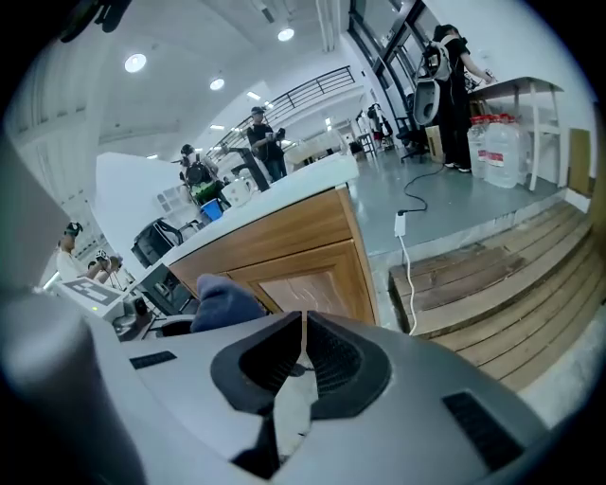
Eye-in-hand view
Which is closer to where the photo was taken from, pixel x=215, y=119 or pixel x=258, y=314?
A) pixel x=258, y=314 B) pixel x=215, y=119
A) pixel x=258, y=314

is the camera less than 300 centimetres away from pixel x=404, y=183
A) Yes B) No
A) Yes

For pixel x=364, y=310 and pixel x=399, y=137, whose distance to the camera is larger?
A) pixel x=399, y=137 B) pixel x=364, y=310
A) pixel x=399, y=137

